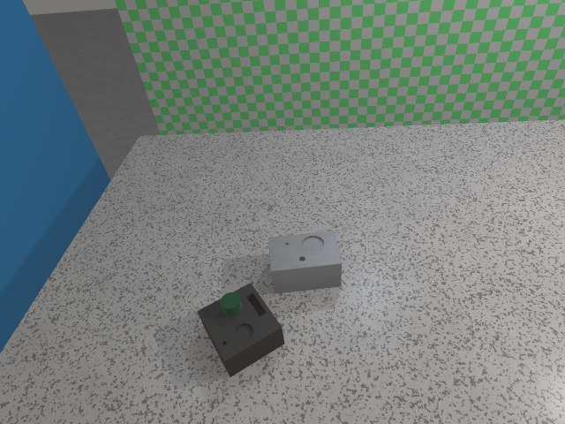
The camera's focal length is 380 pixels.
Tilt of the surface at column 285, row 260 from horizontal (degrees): 0
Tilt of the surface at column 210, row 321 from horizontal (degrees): 0
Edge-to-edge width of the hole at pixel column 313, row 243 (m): 0.03
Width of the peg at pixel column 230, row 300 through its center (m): 0.02
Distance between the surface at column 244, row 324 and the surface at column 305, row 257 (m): 0.12
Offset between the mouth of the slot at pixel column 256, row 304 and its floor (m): 0.02
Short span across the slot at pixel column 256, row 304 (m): 0.01
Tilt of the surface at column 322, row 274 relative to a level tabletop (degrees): 90
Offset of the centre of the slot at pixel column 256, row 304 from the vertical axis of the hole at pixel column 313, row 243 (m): 0.11
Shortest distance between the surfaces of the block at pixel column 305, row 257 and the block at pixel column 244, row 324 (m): 0.03
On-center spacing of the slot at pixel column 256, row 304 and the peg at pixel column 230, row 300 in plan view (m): 0.03
